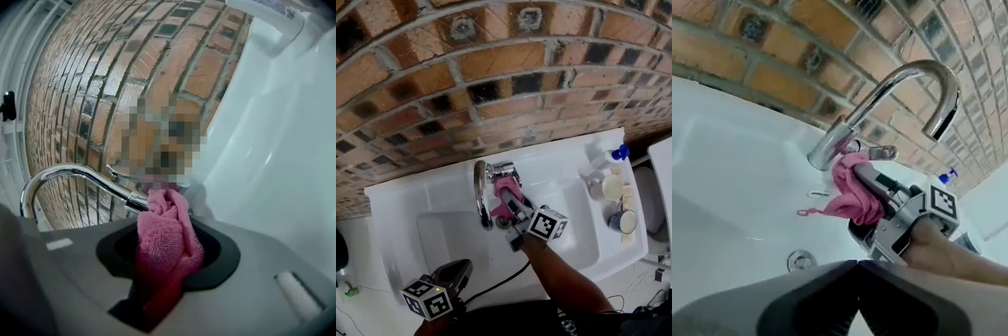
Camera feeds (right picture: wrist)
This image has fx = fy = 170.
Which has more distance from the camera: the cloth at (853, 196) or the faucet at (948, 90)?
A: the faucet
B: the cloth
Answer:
B: the cloth
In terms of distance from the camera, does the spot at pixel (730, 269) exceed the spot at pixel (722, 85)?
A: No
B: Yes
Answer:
A: No
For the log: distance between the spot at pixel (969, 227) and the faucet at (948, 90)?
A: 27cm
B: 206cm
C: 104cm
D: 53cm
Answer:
C: 104cm
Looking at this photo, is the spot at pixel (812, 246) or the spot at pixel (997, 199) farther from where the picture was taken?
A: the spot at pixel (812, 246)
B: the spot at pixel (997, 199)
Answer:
B: the spot at pixel (997, 199)
